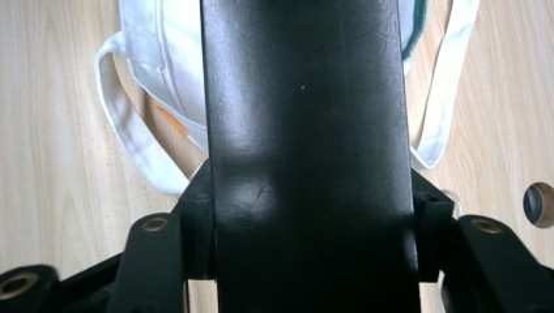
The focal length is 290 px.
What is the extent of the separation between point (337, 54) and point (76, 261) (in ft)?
0.814

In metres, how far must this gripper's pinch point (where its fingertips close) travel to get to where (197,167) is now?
0.144

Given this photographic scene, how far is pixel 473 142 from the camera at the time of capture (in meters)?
0.298

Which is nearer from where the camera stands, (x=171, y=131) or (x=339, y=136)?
(x=339, y=136)

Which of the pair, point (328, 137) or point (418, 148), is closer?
point (328, 137)

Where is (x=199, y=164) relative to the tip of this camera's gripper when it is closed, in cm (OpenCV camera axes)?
(-7.4, 0.1, 12.8)

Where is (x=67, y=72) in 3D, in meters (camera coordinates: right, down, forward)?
(-0.171, -0.069, 0.230)

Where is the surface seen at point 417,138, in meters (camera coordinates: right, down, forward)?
(0.142, -0.017, 0.285)

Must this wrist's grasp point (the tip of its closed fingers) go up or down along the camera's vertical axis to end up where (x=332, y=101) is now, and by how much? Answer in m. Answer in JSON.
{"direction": "up", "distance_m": 0.020}

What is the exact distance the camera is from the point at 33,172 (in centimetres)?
21.8

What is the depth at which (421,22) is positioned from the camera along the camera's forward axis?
19.8 centimetres

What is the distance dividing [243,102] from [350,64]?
29mm

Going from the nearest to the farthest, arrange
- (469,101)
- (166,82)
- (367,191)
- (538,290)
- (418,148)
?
1. (538,290)
2. (367,191)
3. (166,82)
4. (418,148)
5. (469,101)

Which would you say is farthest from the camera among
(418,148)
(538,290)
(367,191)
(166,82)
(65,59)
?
(418,148)

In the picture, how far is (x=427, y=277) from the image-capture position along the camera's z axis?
0.076m

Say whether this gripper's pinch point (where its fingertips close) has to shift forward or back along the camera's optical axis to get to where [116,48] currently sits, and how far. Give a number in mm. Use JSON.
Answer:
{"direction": "forward", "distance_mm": 75}

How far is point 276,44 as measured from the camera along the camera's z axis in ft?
0.237

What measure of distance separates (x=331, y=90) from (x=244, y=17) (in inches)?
1.14

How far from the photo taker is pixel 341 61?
0.236 ft

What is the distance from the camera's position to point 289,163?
2.80 inches

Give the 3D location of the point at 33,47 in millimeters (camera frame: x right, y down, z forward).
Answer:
(-196, -88, 227)

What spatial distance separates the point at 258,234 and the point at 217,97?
36 mm

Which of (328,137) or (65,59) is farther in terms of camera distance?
(65,59)

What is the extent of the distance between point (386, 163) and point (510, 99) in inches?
13.38

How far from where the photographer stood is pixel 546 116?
0.319m

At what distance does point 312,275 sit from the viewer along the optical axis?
7.1 cm

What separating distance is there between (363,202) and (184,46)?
0.678ft
